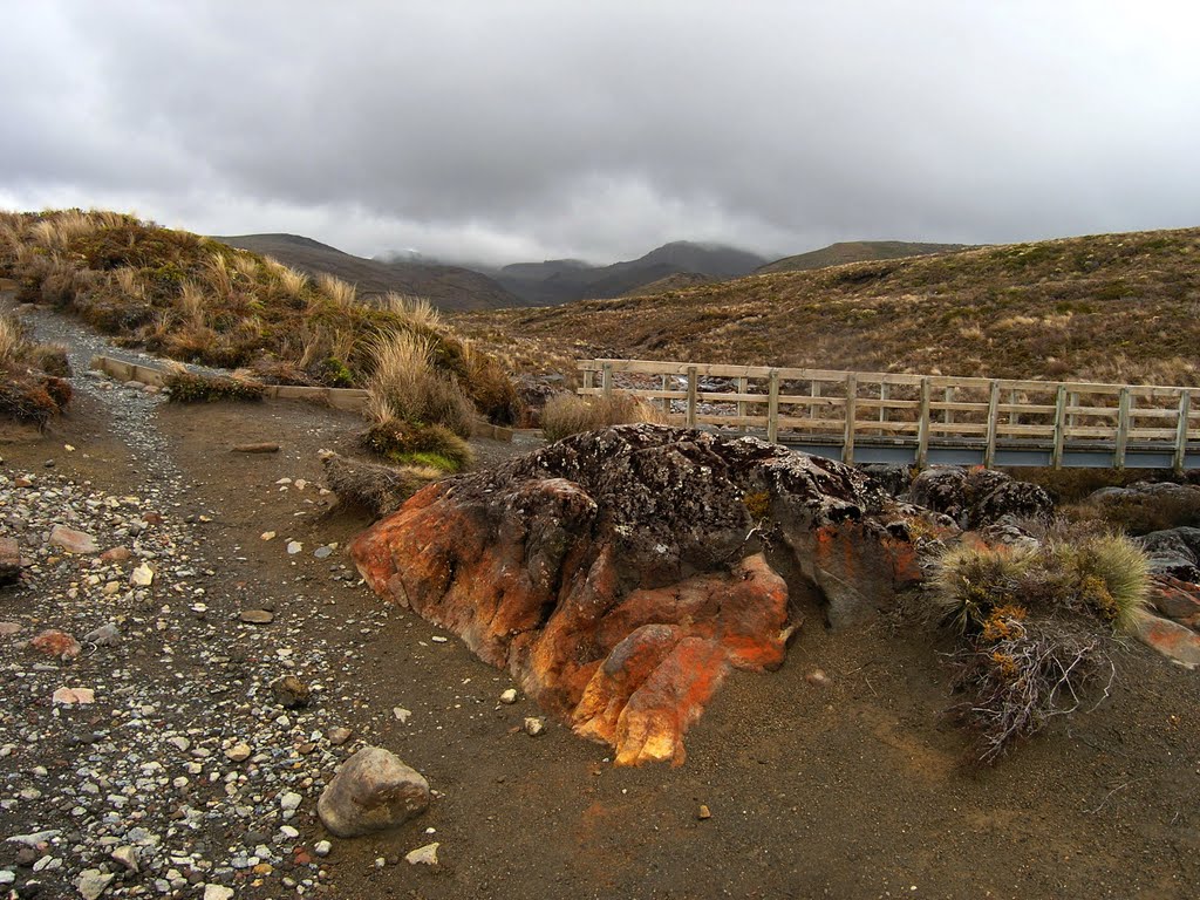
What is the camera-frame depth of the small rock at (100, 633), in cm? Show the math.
Edge pixels: (84, 642), (117, 626)
Physical size parallel to the image plane ≈ 23.2 cm
Size in the image = √((117 − 84)² + (642 − 626)²) = 37 px
Focal length ≈ 720 px
Depth = focal length × physical size ÷ size in the image = 720 × 23.2 ÷ 37 = 451.5 cm
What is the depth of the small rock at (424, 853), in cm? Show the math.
Edge pixels: (404, 859), (438, 859)
Physical size parallel to the image plane ≈ 15.5 cm
Size in the image = 438 − 404 = 34 px
Depth = focal length × physical size ÷ size in the image = 720 × 15.5 ÷ 34 = 328.2 cm
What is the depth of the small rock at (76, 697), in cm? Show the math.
Edge pixels: (52, 696), (94, 696)
Physical size parallel to the image plane ≈ 23.3 cm
Size in the image = 94 − 52 = 42 px
Depth = focal length × physical size ÷ size in the image = 720 × 23.3 ÷ 42 = 399.4 cm
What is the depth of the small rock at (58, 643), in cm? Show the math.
Edge pixels: (33, 637), (80, 652)
Physical size parallel to the image plane ≈ 29.5 cm
Size in the image = √((80 − 33)² + (652 − 637)²) = 49 px
Depth = focal length × physical size ÷ size in the image = 720 × 29.5 ÷ 49 = 433.5 cm
